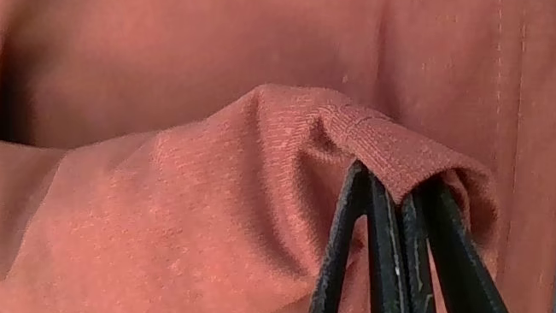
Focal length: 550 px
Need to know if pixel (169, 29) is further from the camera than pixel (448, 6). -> Yes.
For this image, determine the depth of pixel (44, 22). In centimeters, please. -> Approximately 22.7 cm.
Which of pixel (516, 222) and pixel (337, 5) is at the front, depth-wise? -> Pixel (516, 222).
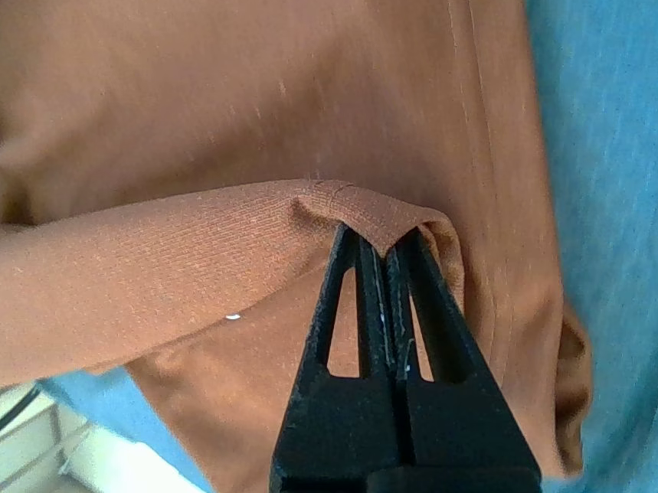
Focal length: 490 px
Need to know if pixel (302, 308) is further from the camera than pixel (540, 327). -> Yes.
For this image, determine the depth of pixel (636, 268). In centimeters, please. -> Approximately 14.7 cm.
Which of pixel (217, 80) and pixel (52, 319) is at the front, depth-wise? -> Pixel (217, 80).
